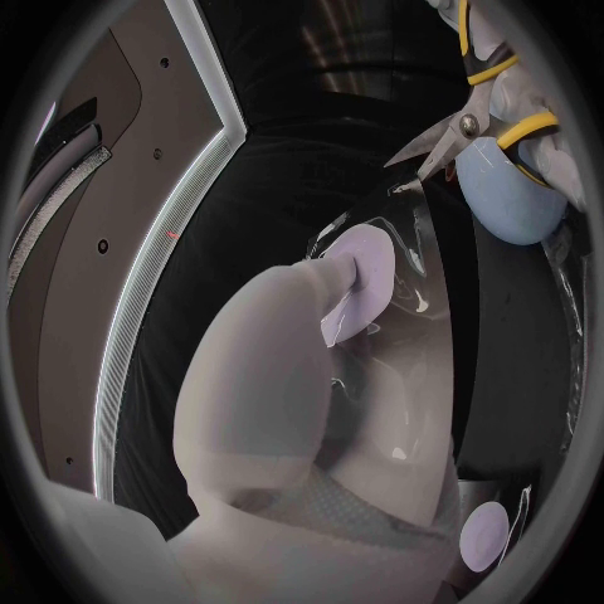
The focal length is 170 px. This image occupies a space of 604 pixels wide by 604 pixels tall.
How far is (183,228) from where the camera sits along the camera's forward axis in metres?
1.113

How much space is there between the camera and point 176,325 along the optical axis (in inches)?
33.59

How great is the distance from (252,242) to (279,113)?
1.041 m

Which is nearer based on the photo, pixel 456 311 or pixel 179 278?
pixel 456 311

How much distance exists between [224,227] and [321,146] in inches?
31.23

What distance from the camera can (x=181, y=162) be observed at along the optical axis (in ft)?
3.073

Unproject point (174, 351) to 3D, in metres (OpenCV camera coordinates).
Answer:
(-0.753, 0.228, 0.802)

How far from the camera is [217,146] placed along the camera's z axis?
1133 millimetres

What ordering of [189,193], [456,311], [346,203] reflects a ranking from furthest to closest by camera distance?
1. [189,193]
2. [346,203]
3. [456,311]

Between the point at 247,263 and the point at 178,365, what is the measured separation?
1.985ft

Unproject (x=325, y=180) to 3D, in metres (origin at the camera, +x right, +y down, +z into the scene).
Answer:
(0.121, -0.564, 0.879)

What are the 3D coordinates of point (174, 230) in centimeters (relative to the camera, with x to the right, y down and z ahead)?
(-102.0, -45.2, 106.1)

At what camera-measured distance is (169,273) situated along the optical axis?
101.4 cm

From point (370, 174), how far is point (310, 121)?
2.299 ft

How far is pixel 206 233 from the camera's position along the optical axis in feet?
3.355

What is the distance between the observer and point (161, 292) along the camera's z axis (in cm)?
98.0

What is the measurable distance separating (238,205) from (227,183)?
33.4 centimetres

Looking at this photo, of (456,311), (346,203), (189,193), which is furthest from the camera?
(189,193)

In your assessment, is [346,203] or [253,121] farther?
[253,121]

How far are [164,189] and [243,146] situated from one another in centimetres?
80.0

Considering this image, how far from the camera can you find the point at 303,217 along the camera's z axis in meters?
0.838

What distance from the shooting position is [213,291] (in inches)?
33.59
